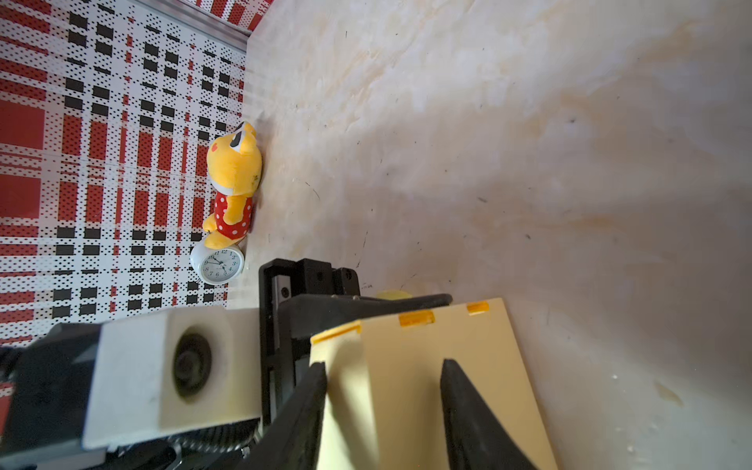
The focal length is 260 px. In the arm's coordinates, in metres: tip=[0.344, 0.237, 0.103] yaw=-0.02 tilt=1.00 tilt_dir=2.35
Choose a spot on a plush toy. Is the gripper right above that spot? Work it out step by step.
Plush toy: pixel (233, 157)
Where the gripper would land: (378, 379)
Offset right in the picture ≈ -0.377 m
Offset up in the picture ≈ 0.208 m
Picture right, in the arm's axes = (cos(yaw), sin(yaw)) = (cos(-0.02), sin(-0.02)) = (1.000, -0.020)
Picture up, in the arm's axes = (-sin(yaw), cos(yaw)) = (0.020, 1.000)
Move = offset right * picture right + offset up * picture up = -0.377 * (1.000, -0.020) + 0.208 * (0.020, 1.000) = (-0.373, 0.216) m
Target = tip + move = (0.344, 0.237) + (-0.373, 0.216) = (-0.029, 0.453) m
Distance to move = sqrt((-0.373)^2 + 0.216^2) = 0.431 m
Lined up (within 0.02 m)? 0.431 >= 0.02, so no
